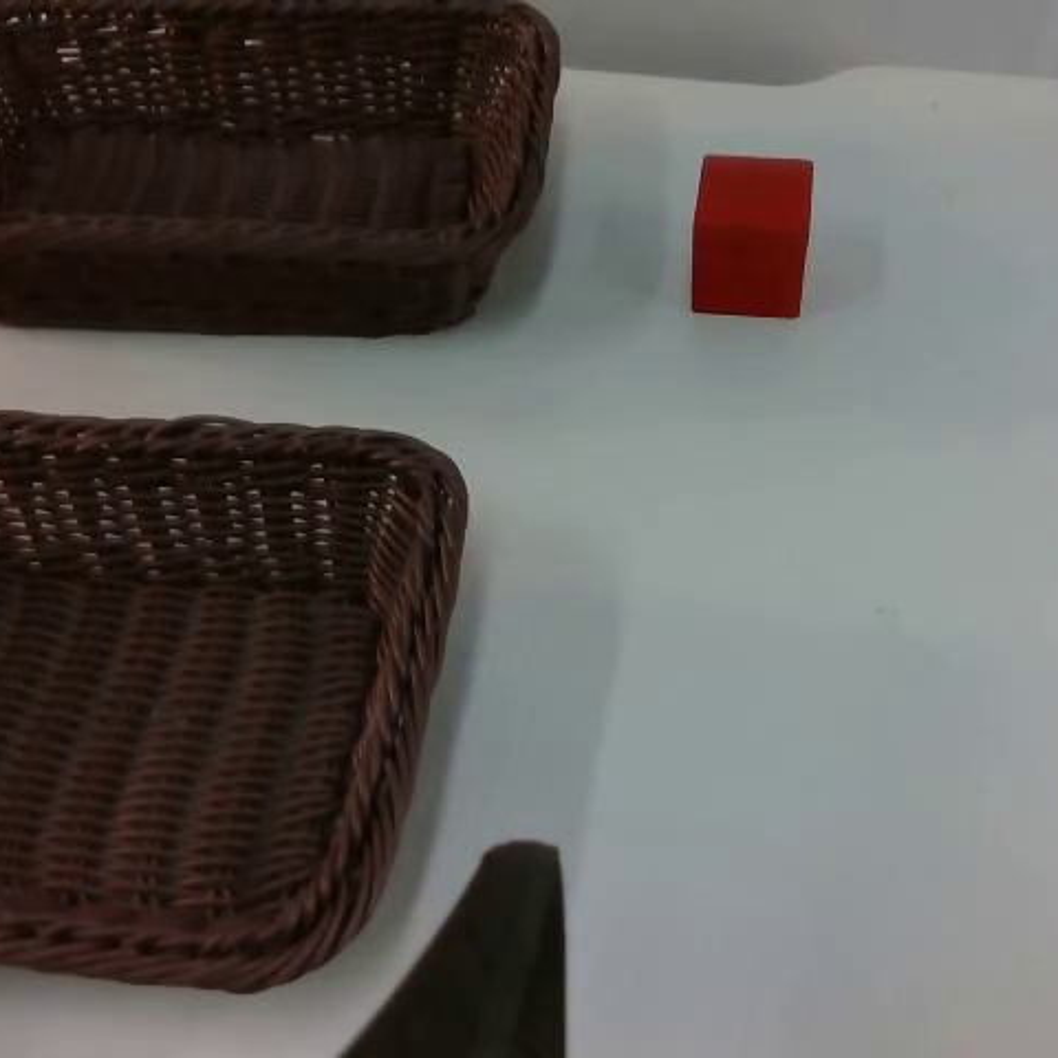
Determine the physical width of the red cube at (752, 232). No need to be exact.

5 cm

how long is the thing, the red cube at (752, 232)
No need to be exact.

7 cm

